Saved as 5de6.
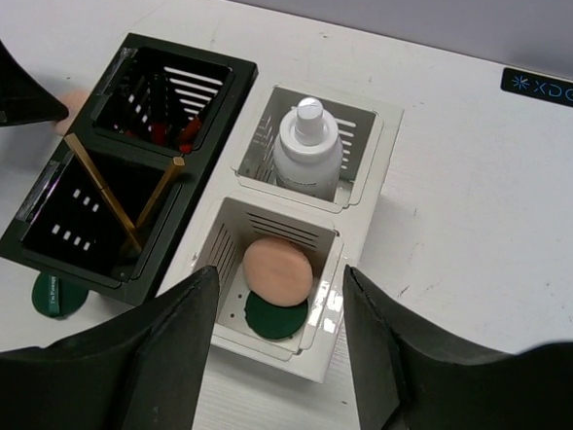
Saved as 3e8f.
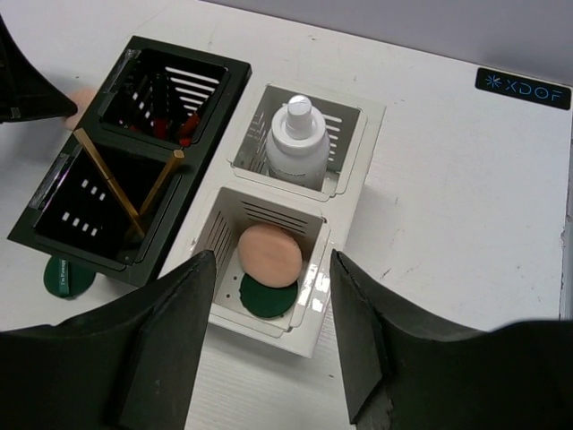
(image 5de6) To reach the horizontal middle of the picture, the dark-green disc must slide right.
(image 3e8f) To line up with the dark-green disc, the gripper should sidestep left.
